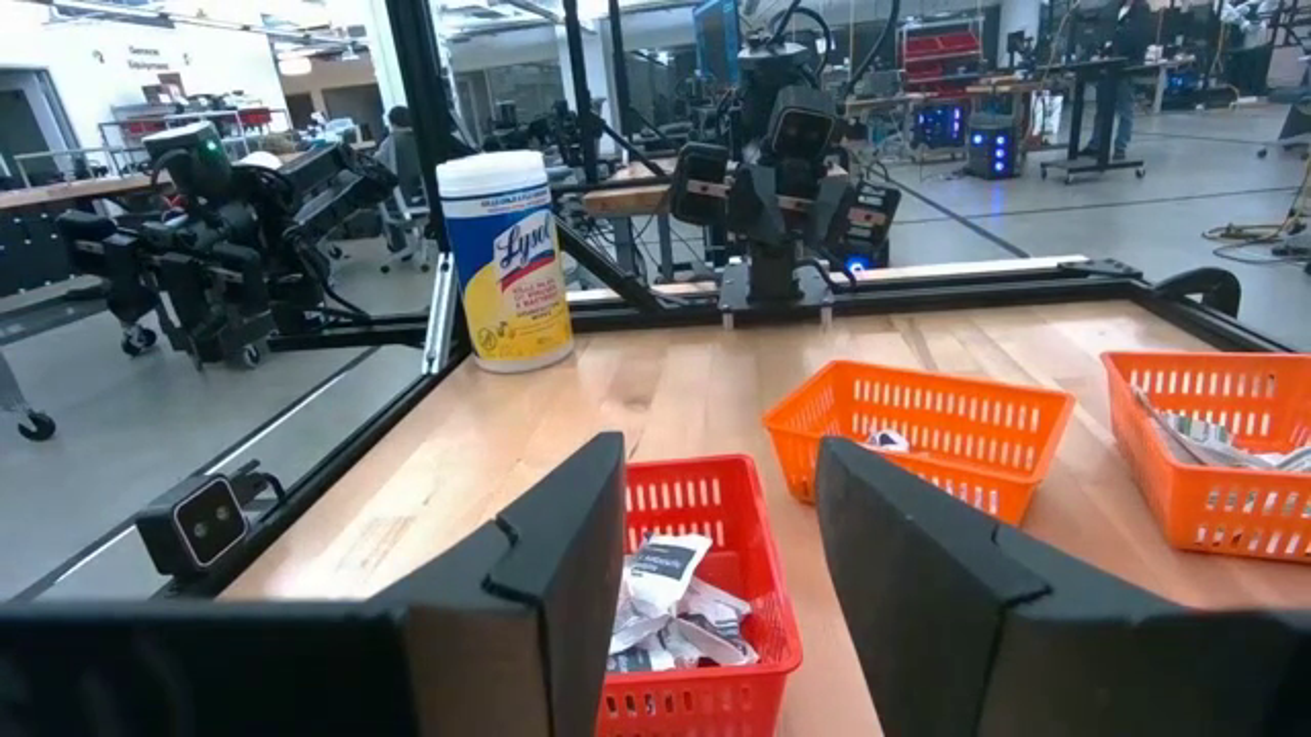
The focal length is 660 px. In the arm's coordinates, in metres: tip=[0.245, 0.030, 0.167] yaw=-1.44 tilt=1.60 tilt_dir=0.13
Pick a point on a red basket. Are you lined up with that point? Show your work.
Red basket: at (693, 494)
Going straight down, the gripper lands: below the picture
Gap right in the picture ≈ -0.003 m
Gap up in the picture ≈ 0.237 m
Picture right, in the arm's axes = (cos(yaw), sin(yaw)) = (cos(-1.44), sin(-1.44)) = (0.130, -0.991)
Picture up, in the arm's axes = (-sin(yaw), cos(yaw)) = (0.991, 0.130)
Move = gap right × picture right + gap up × picture up = -0.003 × (0.130, -0.991) + 0.237 × (0.991, 0.130) = (0.234, 0.034) m
New position = tip + move = (0.245, 0.030) + (0.234, 0.034) = (0.479, 0.064) m
Distance to move = √(0.234² + 0.034²) = 0.236 m
Lined up (within 0.02 m)? 0.236 ≥ 0.02, so no
